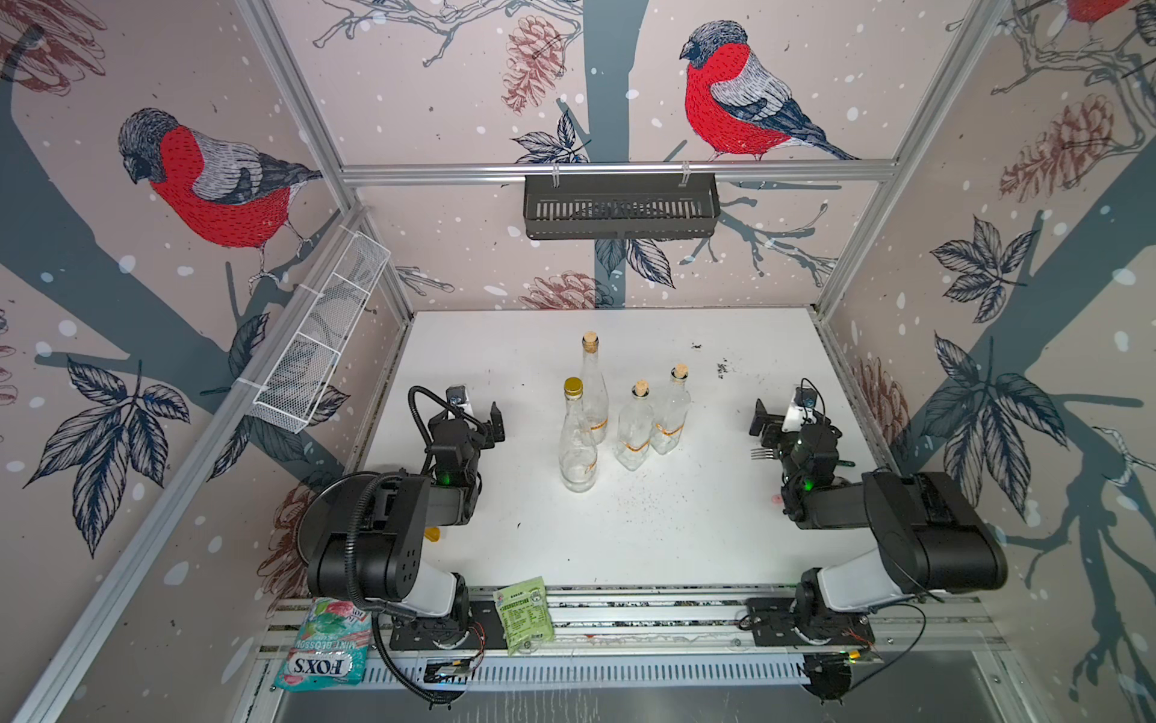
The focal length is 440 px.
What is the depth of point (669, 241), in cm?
111.8
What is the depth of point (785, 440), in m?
0.815
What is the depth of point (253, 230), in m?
0.742
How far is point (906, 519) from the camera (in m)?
0.471
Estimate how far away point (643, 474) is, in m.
0.925
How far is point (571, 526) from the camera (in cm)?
86.5
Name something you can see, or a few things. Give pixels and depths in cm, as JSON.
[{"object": "small corked glass bottle", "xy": [633, 446], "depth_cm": 85.0}, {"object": "black hanging metal basket", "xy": [556, 206], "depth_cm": 95.2}, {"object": "white wire mesh basket", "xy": [286, 402], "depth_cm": 72.8}, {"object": "green snack packet", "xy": [524, 613], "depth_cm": 74.8}]
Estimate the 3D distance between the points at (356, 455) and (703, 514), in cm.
78.4
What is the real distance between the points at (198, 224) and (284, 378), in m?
0.287
